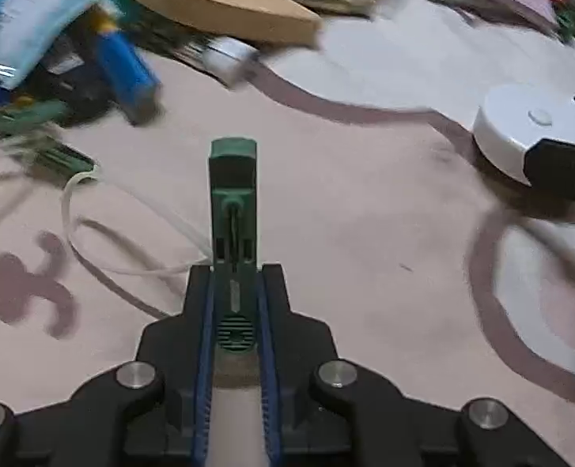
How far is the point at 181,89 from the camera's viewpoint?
18.5cm

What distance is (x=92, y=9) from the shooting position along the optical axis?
0.595ft

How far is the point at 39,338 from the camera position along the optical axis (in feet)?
0.409

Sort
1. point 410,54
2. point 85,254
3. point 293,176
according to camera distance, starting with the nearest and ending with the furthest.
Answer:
1. point 85,254
2. point 293,176
3. point 410,54

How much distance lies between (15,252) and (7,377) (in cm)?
4.2

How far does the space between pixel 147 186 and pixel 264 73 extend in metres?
0.072

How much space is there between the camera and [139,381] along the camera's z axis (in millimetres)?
75

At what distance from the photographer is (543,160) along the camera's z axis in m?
0.149

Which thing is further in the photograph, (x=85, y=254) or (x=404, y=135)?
(x=404, y=135)

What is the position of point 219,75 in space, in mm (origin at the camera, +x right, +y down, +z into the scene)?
(-27, -63, 185)

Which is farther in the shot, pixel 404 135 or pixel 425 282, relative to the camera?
pixel 404 135

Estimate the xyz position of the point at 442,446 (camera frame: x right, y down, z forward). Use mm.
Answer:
(25, 35, 70)

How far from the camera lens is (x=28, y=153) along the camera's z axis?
159mm

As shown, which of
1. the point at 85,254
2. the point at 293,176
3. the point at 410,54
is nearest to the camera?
the point at 85,254

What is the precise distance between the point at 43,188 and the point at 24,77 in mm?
57

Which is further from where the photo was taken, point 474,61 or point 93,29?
point 474,61

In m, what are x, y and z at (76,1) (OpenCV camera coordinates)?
(-0.086, -0.094, 0.168)

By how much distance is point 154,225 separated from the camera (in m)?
0.152

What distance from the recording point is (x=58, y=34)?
17.9cm

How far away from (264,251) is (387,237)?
1.63 inches

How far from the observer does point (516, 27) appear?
24.3 cm

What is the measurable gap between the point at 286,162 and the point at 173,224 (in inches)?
1.82

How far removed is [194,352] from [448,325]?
0.296 ft
